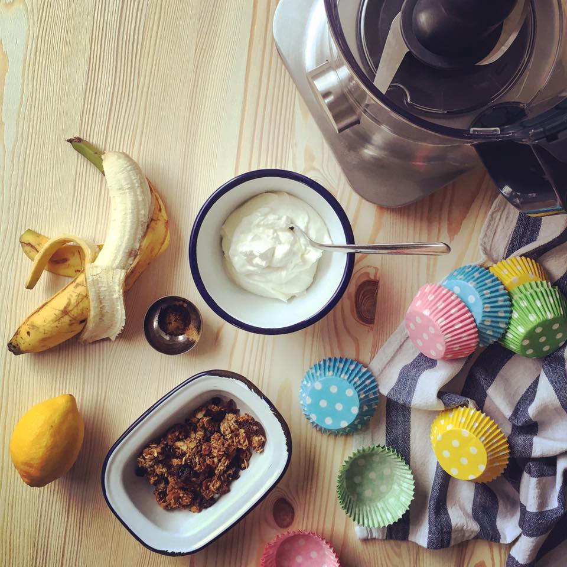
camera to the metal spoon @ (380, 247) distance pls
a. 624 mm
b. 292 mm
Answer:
a
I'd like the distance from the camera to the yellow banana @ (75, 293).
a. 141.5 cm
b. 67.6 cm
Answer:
b
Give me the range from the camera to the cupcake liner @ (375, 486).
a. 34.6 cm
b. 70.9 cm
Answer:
b
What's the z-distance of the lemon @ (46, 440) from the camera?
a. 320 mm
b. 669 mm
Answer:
b
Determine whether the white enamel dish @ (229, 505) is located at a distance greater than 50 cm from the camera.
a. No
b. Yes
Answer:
b
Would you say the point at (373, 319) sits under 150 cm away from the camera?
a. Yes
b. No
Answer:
a
